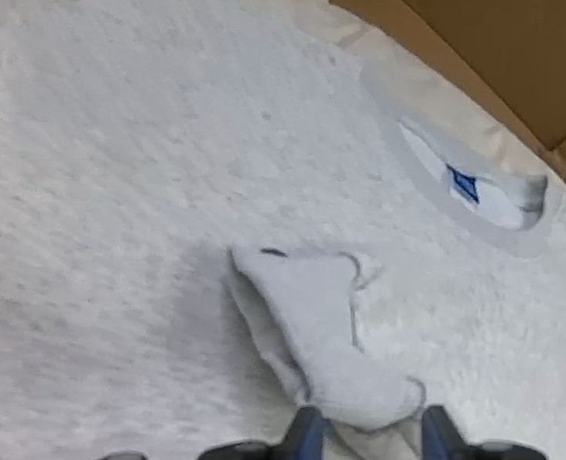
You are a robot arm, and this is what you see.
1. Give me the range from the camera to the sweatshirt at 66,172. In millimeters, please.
roughly 232 mm
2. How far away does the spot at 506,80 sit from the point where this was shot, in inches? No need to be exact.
roughly 22 in
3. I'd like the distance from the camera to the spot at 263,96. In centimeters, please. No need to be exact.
roughly 32 cm
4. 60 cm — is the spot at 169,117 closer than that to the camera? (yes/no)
yes
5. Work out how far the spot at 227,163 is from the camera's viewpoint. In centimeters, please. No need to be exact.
roughly 28 cm
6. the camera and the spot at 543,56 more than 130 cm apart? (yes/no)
no
